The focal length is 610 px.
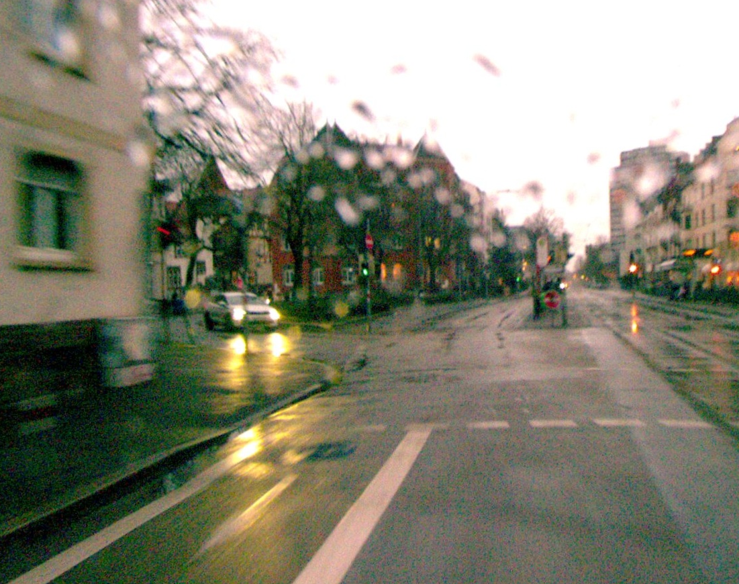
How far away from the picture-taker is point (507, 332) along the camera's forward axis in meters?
19.4

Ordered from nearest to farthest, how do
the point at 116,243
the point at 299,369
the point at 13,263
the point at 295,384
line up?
1. the point at 13,263
2. the point at 116,243
3. the point at 295,384
4. the point at 299,369

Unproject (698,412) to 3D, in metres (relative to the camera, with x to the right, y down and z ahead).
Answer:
(4.03, 1.46, 6.81)

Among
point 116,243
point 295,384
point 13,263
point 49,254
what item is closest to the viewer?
point 13,263

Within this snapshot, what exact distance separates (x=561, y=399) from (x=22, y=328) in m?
7.44

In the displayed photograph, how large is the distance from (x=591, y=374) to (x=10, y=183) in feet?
29.2

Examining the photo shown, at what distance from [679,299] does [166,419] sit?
109 ft

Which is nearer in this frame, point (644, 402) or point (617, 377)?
point (644, 402)

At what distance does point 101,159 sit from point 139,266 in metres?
1.88

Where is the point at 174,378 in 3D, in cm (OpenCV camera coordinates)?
(-344, 161, 1220)

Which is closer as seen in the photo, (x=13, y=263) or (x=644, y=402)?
(x=644, y=402)

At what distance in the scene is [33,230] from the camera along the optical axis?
9.78 metres

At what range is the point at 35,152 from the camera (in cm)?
953

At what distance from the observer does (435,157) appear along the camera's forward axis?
7454cm

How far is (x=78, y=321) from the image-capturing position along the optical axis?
1027 cm

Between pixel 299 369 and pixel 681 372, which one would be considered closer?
pixel 681 372

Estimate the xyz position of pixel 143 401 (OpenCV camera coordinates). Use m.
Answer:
(-3.39, 1.73, 10.40)

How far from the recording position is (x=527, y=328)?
19958 mm

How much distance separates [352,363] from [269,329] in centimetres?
1167

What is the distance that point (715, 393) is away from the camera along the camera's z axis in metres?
7.74

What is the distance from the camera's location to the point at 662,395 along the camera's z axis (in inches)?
308

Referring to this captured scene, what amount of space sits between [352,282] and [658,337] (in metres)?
56.2

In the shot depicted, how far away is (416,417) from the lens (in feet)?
26.6
